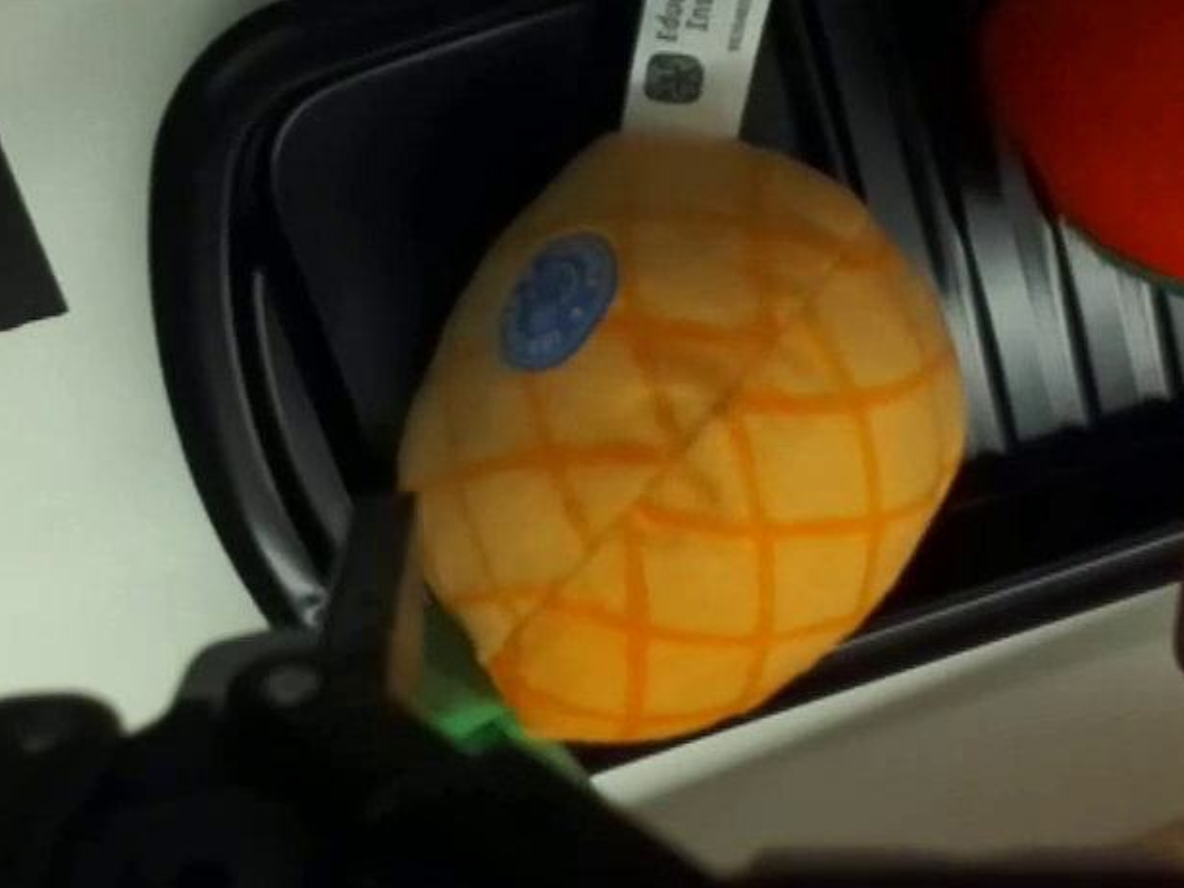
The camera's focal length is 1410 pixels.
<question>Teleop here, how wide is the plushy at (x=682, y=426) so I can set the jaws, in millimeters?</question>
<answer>A gripper closing on the plushy at (x=682, y=426) needs an opening of about 91mm.</answer>
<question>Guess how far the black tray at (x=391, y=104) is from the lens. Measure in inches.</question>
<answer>Looking through the camera, the black tray at (x=391, y=104) is about 10.1in away.</answer>
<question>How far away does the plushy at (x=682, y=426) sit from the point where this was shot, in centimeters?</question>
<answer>The plushy at (x=682, y=426) sits 20.5cm from the camera.</answer>
